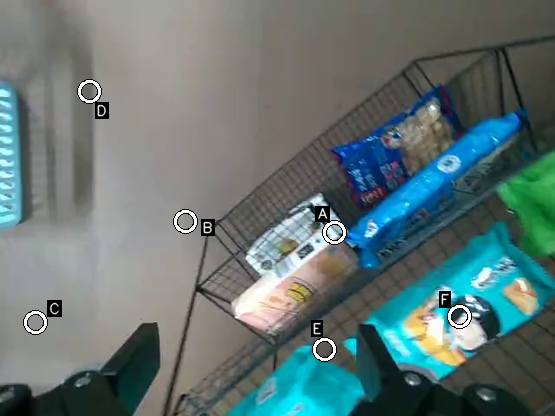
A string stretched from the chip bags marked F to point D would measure 632 millimetres.
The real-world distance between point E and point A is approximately 318 millimetres.
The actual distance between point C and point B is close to 368 millimetres.
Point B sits 596 millimetres from the camera.
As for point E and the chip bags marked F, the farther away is point E.
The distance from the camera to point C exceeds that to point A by 266 millimetres.
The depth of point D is 573 millimetres.
